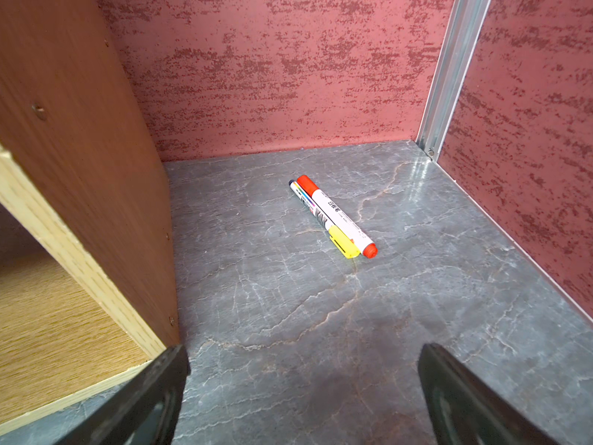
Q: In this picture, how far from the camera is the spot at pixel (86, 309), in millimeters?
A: 209 millimeters.
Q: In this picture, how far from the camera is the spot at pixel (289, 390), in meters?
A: 0.18 meters.
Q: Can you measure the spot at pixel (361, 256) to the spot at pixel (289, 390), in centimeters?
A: 13 centimeters.
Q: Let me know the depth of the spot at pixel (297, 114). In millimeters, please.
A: 405 millimeters.
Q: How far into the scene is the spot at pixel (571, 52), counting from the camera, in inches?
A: 9 inches.
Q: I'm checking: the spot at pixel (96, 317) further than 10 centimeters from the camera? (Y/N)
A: Y.
